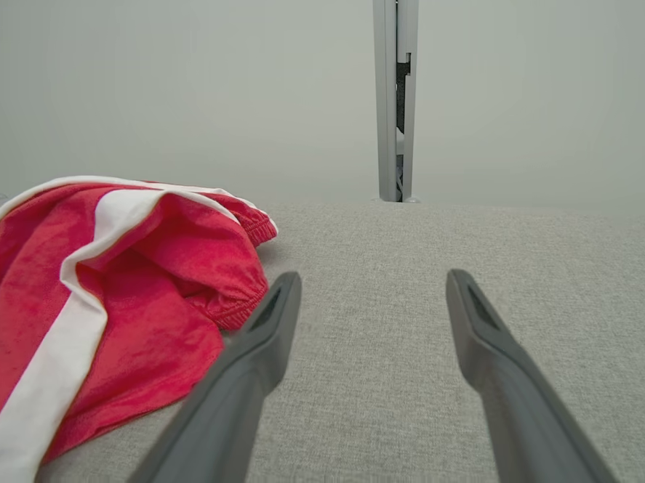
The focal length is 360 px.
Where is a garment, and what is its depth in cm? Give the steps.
Location: (108, 277)
Edge pixels: (23, 193), (144, 413)
Size in the image = sqrt((144 - 23)^2 + (413 - 193)^2) = 251 px
True size ≈ 14.4 cm
Depth = focal length * true size / size in the image = 360 * 14.4 / 251 = 20.7 cm
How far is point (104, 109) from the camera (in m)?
0.706
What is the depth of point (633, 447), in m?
0.172
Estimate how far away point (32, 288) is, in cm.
19.5
